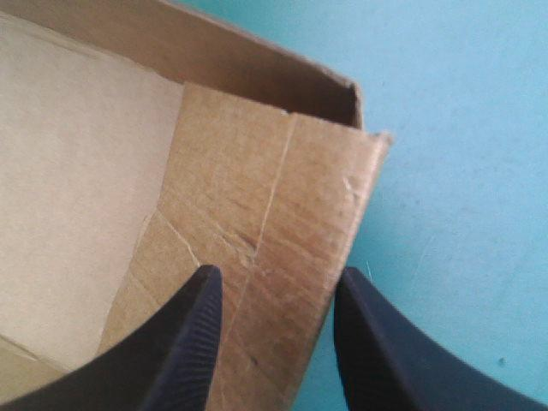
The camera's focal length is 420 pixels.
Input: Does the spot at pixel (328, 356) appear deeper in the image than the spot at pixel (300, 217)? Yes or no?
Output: yes
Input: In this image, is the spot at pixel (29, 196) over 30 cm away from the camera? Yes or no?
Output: no
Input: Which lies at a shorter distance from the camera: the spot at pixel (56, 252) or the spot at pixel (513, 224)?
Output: the spot at pixel (513, 224)
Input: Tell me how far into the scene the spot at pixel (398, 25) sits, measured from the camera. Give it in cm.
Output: roughly 20.9 cm
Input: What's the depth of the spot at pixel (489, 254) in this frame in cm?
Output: roughly 20.7 cm
